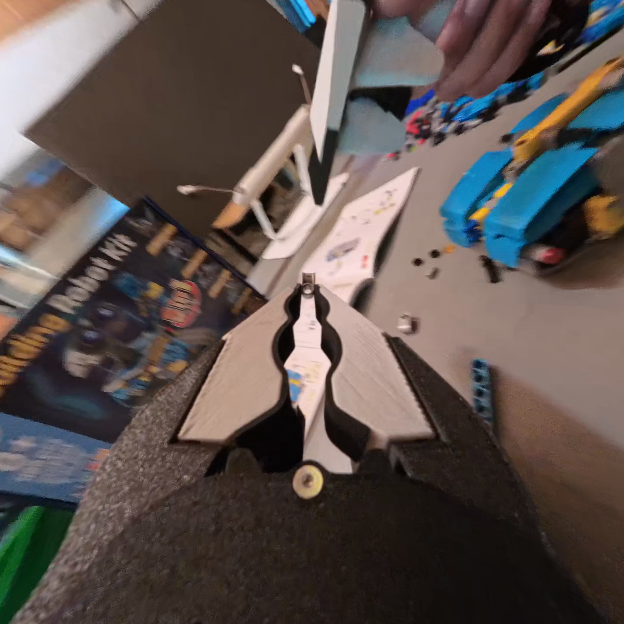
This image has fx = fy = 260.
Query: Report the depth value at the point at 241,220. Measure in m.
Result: Depth: 2.357 m.
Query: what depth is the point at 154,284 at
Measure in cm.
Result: The point at 154,284 sits about 32.4 cm away.
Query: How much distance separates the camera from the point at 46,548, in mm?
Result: I'd estimate 246 mm.
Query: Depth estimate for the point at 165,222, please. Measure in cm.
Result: 33.3 cm, roughly.
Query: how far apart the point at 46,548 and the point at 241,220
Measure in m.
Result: 2.388 m or so.
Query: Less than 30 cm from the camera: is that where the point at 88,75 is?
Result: nope
